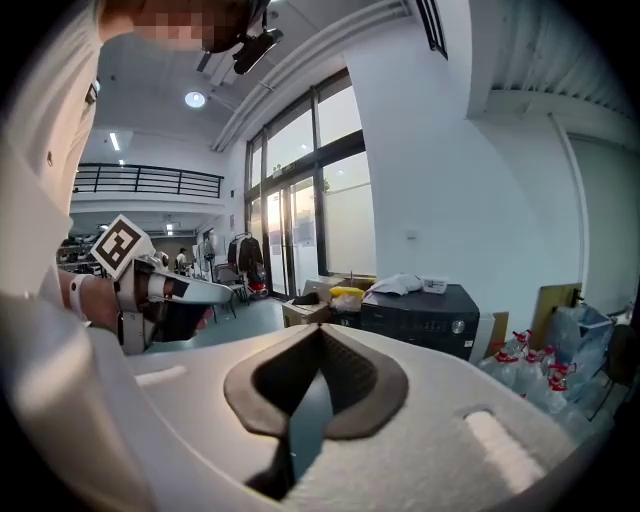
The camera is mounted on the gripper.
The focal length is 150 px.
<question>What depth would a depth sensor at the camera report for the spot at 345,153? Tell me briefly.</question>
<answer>Roughly 200 cm.</answer>
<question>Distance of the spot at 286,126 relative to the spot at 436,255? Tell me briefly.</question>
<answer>About 380 cm.</answer>
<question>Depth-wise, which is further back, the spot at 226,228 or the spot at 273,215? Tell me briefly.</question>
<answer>The spot at 226,228, it's more distant.</answer>
